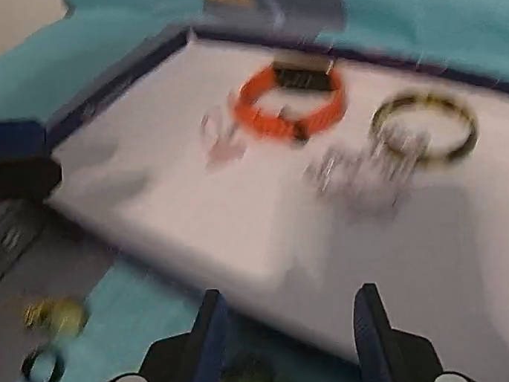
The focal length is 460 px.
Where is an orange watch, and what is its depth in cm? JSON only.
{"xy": [287, 126], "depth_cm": 25.6}
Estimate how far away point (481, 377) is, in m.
0.152
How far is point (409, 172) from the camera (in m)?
0.229
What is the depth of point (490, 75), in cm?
24.2
